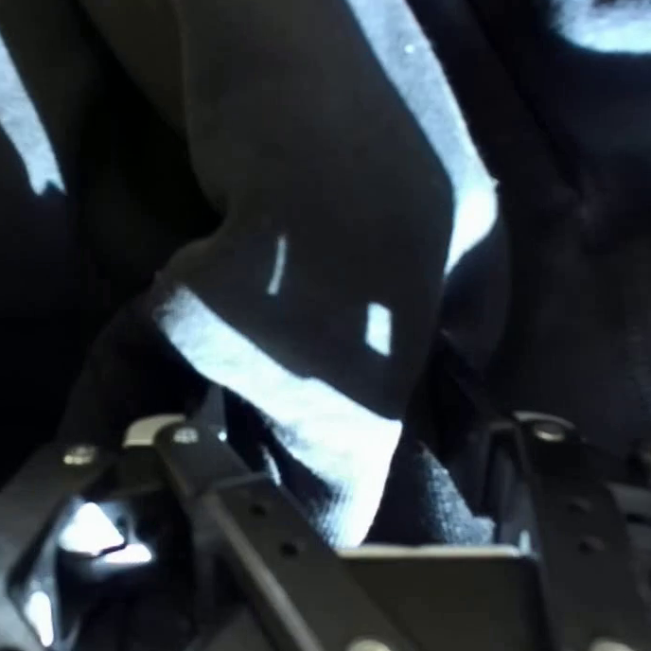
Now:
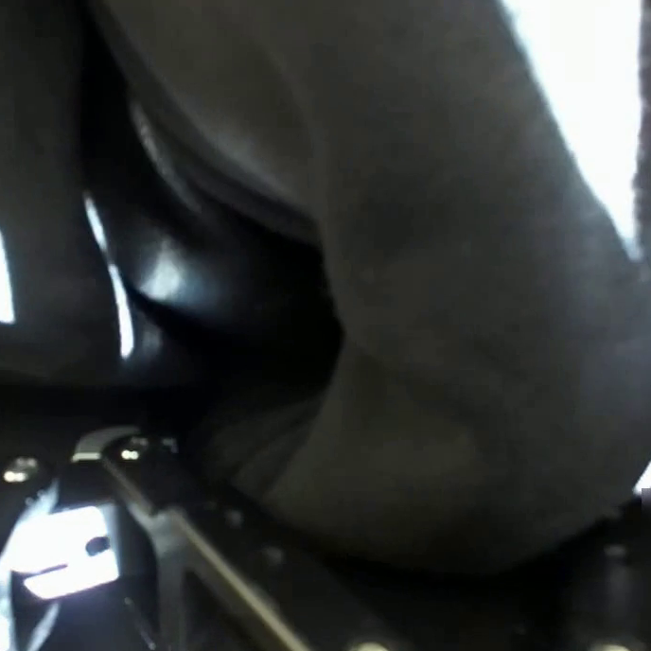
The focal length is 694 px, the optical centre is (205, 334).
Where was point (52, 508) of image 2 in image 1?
moved
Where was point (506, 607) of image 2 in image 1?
on the gripper
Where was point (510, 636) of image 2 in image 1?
on the gripper
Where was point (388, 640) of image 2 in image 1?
on the gripper
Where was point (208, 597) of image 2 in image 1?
on the gripper
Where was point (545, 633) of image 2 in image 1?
on the gripper
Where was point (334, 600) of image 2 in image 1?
on the gripper
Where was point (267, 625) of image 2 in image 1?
on the gripper
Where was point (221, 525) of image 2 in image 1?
on the gripper
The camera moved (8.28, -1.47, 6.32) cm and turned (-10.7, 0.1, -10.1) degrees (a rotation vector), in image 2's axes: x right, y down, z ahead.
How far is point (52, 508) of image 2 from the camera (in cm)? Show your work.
In image 1: it moved, so can't triangulate
Estimated depth ≈ 11.0 cm
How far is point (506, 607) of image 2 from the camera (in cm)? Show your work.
In image 1: it moves with the camera, so can't triangulate
Estimated depth ≈ 8.6 cm
